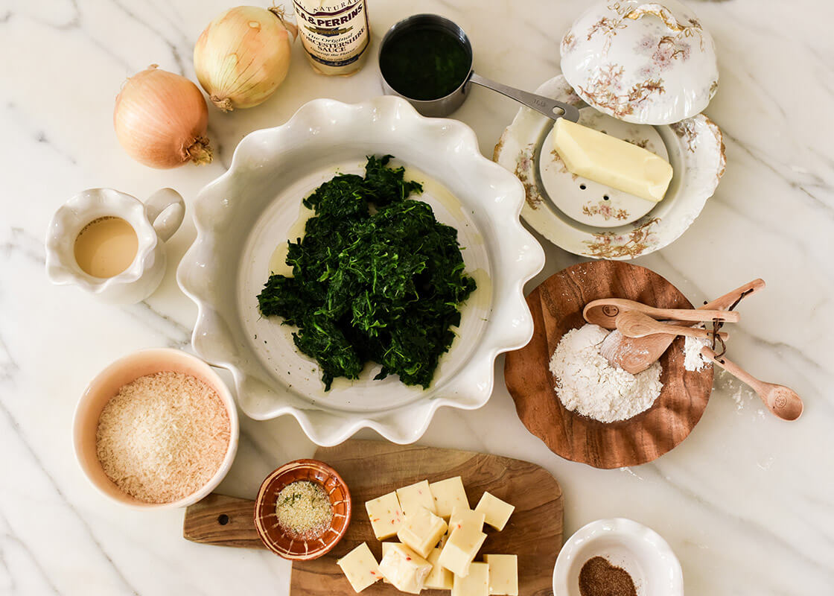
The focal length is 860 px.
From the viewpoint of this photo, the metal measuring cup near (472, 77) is 72.2 cm away.
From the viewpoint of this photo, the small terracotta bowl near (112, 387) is 71.1 cm away.
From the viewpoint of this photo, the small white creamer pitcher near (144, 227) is 69.5 cm away.
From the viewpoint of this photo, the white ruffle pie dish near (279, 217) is 73.9 cm away.
